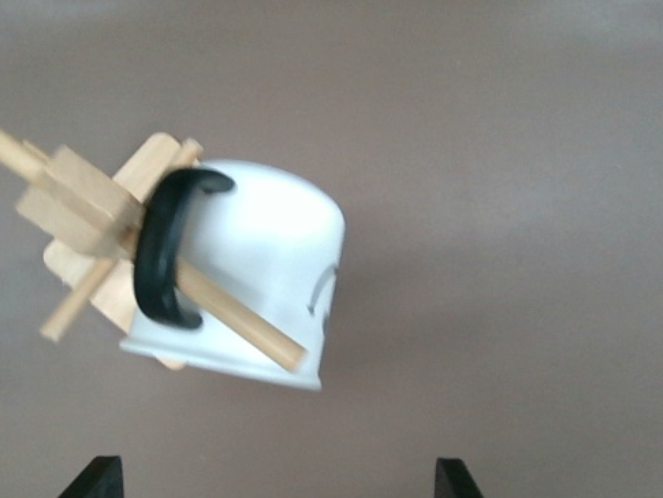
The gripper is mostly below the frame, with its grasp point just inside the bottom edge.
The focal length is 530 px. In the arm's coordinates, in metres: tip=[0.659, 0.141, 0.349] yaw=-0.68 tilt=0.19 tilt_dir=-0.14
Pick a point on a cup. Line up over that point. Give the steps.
Cup: at (261, 274)
Spot straight below the gripper: (243, 356)
Offset right in the image ≈ -0.001 m
Offset up in the image ≈ 0.068 m
Image right, in the arm's axes = (cos(yaw), sin(yaw)) = (cos(-0.68), sin(-0.68)) = (0.778, -0.629)
Image up, in the arm's axes = (-sin(yaw), cos(yaw)) = (0.629, 0.778)
Move = offset right × image right + offset up × image up = -0.001 × (0.778, -0.629) + 0.068 × (0.629, 0.778) = (0.042, 0.054) m
New position = tip + move = (0.659, 0.141) + (0.042, 0.054) = (0.701, 0.195) m
Length of the move = √(0.042² + 0.054²) = 0.068 m
Lined up before moving (within 0.02 m)? 0.068 ≥ 0.02, so no
